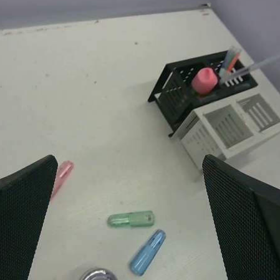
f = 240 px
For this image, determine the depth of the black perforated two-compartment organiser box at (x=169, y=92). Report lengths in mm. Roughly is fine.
519 mm
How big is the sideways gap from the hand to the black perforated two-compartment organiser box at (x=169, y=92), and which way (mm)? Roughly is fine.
72 mm right
